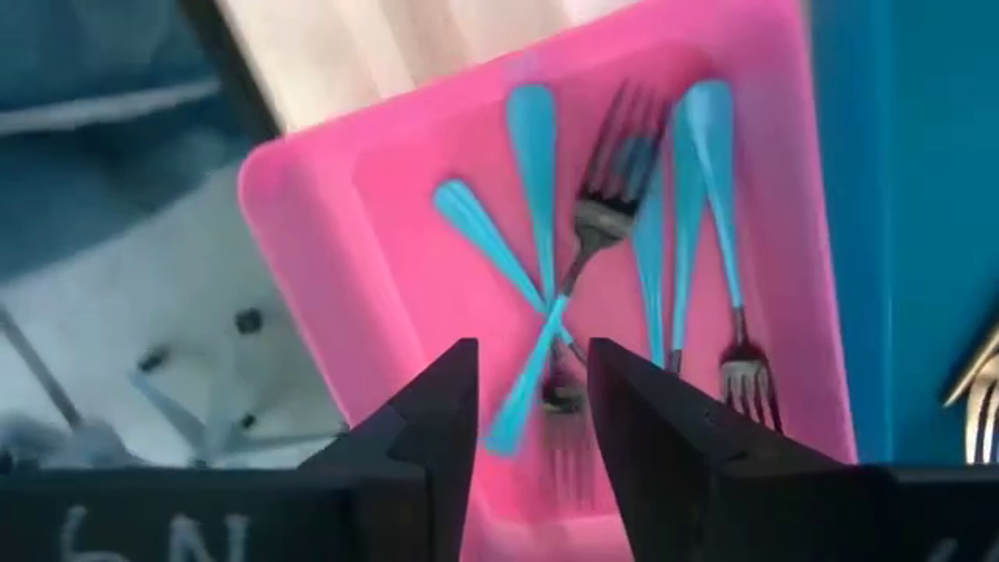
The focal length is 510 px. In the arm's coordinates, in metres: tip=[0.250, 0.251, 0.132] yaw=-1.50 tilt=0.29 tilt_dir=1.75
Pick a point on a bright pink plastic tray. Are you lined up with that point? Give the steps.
Bright pink plastic tray: pixel (337, 203)
Where the gripper would land: (605, 216)
Gap right in the image ≈ -0.125 m
Gap up in the image ≈ 0.000 m
Image right, in the arm's axes = (cos(yaw), sin(yaw)) = (cos(-1.50), sin(-1.50)) = (0.071, -0.997)
Image up, in the arm's axes = (-sin(yaw), cos(yaw)) = (0.997, 0.071)
Move = gap right · image right + gap up · image up = -0.125 · (0.071, -0.997) + 0.000 · (0.997, 0.071) = (-0.009, 0.125) m
Target = tip + move = (0.250, 0.251) + (-0.009, 0.125) = (0.241, 0.376) m
Distance to move = √((-0.009)² + 0.125²) = 0.125 m
Lined up (within 0.02 m)? 0.125 ≥ 0.02, so no
